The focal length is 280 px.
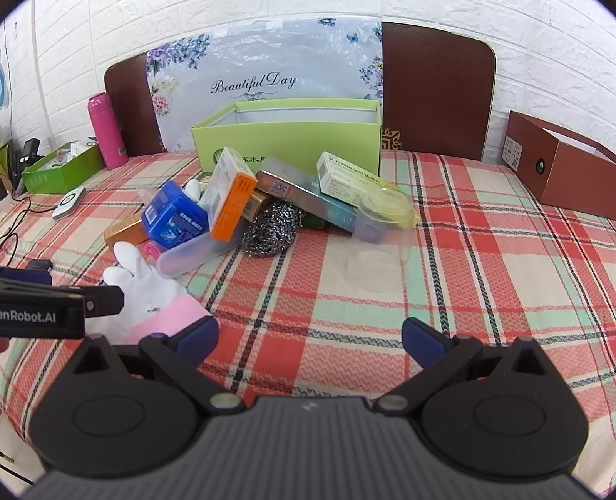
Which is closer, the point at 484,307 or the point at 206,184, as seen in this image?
the point at 484,307

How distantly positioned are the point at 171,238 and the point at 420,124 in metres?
0.454

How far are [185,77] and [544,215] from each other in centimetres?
69.6

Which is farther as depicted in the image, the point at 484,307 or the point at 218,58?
the point at 218,58

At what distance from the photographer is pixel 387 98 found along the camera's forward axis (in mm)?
449

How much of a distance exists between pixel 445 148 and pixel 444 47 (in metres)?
0.196

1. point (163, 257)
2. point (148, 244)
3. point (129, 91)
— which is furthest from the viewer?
point (129, 91)

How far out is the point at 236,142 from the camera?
0.387 meters

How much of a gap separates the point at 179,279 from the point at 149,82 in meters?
0.498

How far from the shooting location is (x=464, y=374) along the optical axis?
70mm

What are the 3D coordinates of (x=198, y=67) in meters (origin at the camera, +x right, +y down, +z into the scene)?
(-0.217, -0.361, 0.456)

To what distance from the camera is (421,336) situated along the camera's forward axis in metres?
0.107

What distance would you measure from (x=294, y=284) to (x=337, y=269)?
0.148ft

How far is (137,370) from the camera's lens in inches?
2.94

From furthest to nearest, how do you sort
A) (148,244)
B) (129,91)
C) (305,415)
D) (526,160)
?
(129,91) → (526,160) → (148,244) → (305,415)

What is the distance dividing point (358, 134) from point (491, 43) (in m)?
0.359

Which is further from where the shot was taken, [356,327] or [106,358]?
[356,327]

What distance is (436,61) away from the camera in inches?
15.06

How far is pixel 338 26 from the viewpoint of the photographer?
37.9 cm

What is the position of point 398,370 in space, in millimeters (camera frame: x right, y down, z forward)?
(67, 90, 191)

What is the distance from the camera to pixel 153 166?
1.697ft

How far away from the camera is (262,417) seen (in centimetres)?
5.1

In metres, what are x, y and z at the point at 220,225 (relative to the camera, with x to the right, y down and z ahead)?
(-0.080, -0.021, 0.252)
